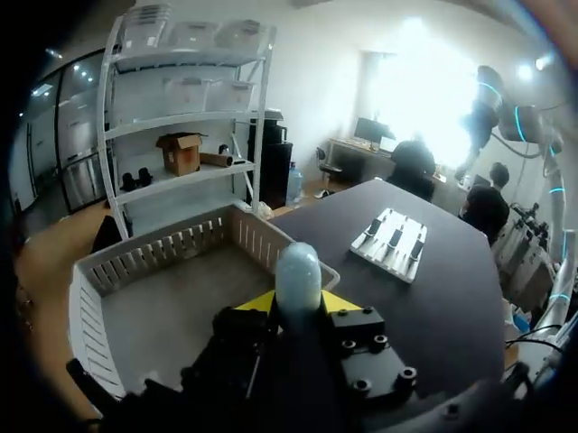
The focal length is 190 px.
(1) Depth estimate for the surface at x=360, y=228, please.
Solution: 47.4 centimeters.
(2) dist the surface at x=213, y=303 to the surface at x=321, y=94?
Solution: 265.4 centimeters.
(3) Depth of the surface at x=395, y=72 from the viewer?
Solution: 201.4 centimeters.
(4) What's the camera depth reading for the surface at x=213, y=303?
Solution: 24.0 centimeters.
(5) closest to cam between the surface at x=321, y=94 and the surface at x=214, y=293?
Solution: The surface at x=214, y=293.
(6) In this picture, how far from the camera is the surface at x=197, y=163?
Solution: 113.2 centimeters.
